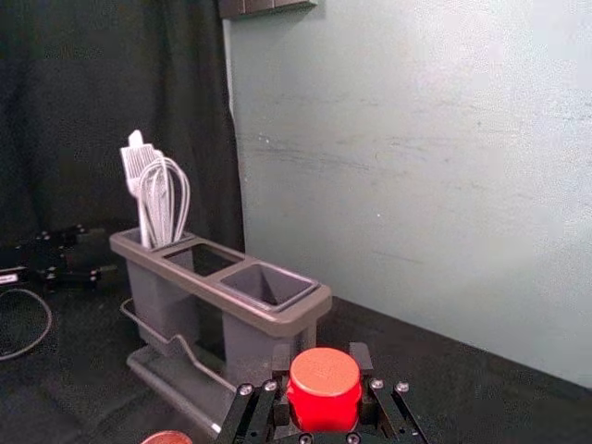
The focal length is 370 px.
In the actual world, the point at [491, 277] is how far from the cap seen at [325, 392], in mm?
~696 mm

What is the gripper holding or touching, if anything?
A red, round-topped object

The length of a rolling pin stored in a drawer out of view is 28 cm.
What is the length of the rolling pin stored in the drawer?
28 cm

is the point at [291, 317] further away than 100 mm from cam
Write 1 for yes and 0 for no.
1

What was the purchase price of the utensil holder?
The photo cannot show its price

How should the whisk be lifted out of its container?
Grasp it gently and pull straight up

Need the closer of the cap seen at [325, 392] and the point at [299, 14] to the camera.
The cap seen at [325, 392], by the look of it.

